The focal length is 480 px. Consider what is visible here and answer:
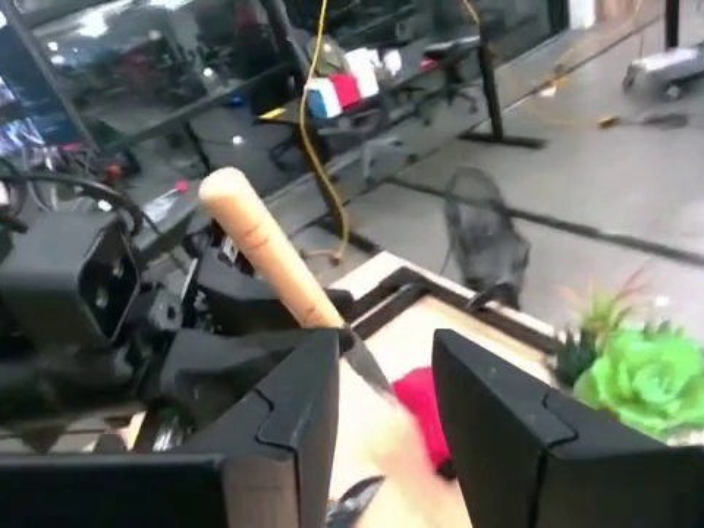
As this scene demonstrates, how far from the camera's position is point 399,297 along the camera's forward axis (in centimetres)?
81.6

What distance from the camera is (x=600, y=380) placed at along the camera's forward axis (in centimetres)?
37.6

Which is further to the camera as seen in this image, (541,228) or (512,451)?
(541,228)

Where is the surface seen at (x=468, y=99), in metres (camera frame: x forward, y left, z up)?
(4.600, -1.127, 1.593)

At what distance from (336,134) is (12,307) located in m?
3.831

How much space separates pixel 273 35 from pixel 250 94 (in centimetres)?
54.5

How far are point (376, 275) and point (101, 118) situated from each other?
3.740m

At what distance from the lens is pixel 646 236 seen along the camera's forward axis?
219.5 cm

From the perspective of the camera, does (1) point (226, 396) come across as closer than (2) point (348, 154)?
Yes

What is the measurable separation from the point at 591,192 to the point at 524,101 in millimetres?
1782

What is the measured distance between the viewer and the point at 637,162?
9.064 feet

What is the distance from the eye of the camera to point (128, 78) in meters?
3.790

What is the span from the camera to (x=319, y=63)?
2593 millimetres

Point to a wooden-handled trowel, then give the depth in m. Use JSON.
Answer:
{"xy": [263, 254], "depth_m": 0.186}

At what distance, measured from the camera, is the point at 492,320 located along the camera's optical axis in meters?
0.703

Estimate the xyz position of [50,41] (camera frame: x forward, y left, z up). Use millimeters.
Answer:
(3529, 2268, 1671)

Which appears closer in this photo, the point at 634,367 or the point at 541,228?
the point at 634,367

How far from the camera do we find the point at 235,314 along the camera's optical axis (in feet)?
0.814
